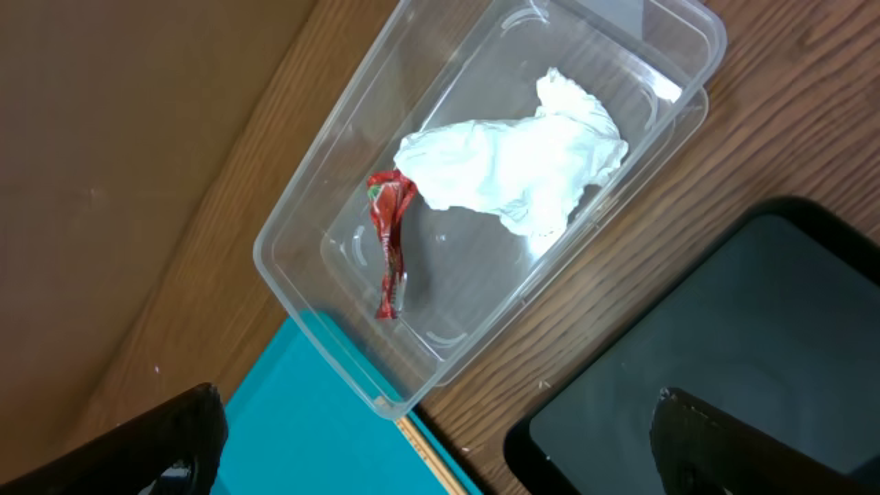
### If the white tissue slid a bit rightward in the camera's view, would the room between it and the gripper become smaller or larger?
larger

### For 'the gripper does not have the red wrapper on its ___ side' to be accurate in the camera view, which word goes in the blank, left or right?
right

